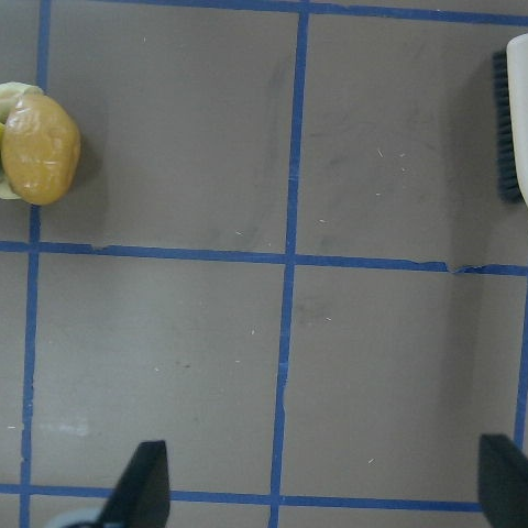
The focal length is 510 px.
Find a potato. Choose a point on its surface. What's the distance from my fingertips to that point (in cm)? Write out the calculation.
Where the fingertips would meet: at (319, 449), depth: about 16.0 cm
Potato: at (41, 147), depth: about 42.3 cm
Forward = object depth - fingertip depth = 42.3 - 16.0 = 26.3 cm
Right of the fingertips: about -21.1 cm
Down from the fingertips: about -15.6 cm
Straight-line distance = sqrt(forward^2 + right^2 + down^2) = sqrt(26.3^2 + (-21.1)^2 + (-15.6)^2) = 37.2 cm
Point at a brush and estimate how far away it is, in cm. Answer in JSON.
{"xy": [525, 77], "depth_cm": 43.6}
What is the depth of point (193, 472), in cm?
50.2
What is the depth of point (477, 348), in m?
0.499
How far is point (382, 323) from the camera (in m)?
0.496
